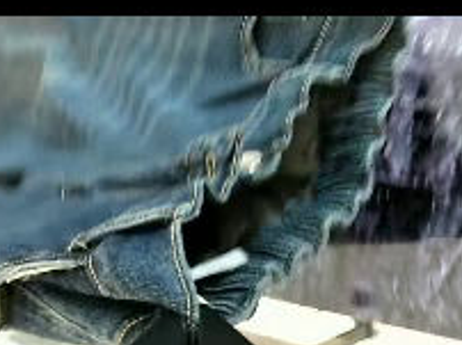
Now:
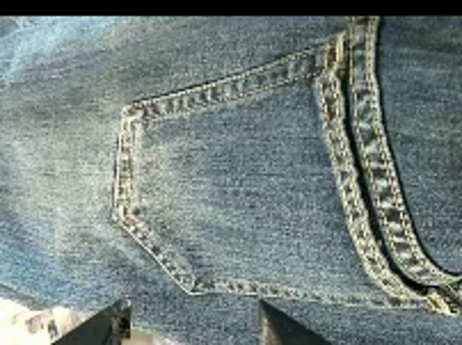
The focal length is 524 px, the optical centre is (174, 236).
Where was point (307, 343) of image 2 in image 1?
on the gripper
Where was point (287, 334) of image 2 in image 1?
on the gripper
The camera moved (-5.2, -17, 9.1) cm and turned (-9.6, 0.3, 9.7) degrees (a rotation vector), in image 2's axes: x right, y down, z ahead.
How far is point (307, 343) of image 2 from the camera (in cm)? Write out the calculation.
Same point in image 1: it moves with the camera, so can't triangulate
Depth by eye: about 15.6 cm
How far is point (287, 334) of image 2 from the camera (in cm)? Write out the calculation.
Same point in image 1: it moves with the camera, so can't triangulate
Depth by eye: about 16.3 cm
